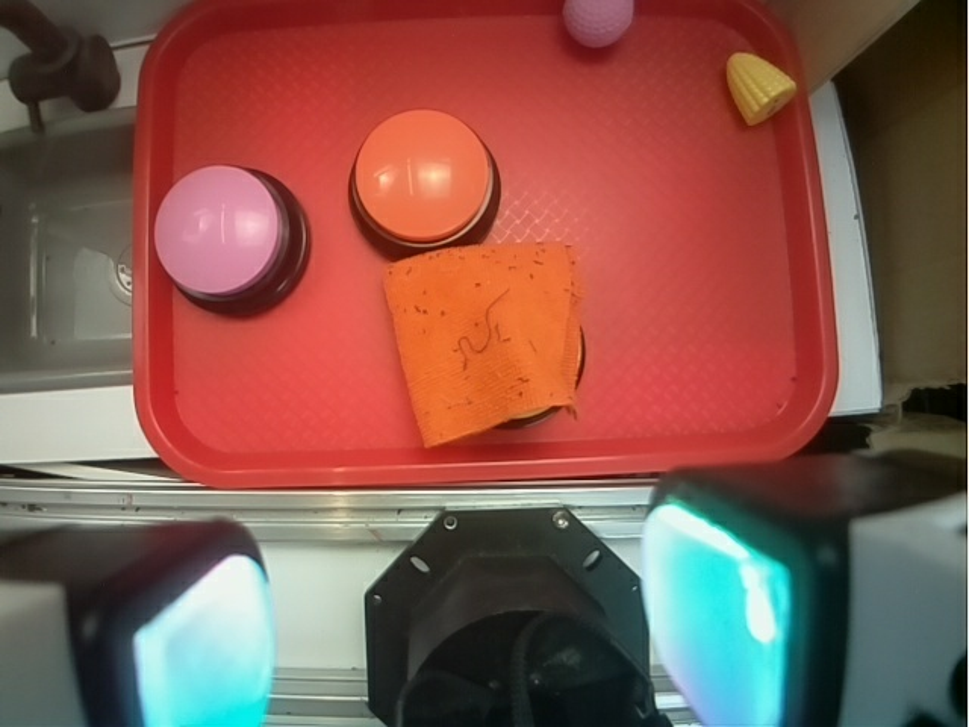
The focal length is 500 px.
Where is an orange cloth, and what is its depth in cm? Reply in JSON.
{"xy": [488, 338], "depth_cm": 23.3}
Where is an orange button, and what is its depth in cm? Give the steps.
Position in the image: (426, 177)
Endpoints: (352, 178), (494, 178)
Apparent size = 494 − 352 = 142 px
Actual size ≈ 7.6 cm
Distance = focal length × actual size ÷ apparent size = 500 × 7.6 ÷ 142 = 26.8 cm
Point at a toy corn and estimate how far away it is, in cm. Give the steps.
Position in the image: (759, 88)
Endpoints: (733, 100), (776, 66)
Apparent size = √((776 − 733)² + (100 − 66)²) = 55 px
Actual size ≈ 3.3 cm
Distance = focal length × actual size ÷ apparent size = 500 × 3.3 ÷ 55 = 30.0 cm
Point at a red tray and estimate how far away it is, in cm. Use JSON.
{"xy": [713, 305], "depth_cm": 29.6}
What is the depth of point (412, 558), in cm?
27.3
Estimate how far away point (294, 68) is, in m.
0.30
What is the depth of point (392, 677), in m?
0.26
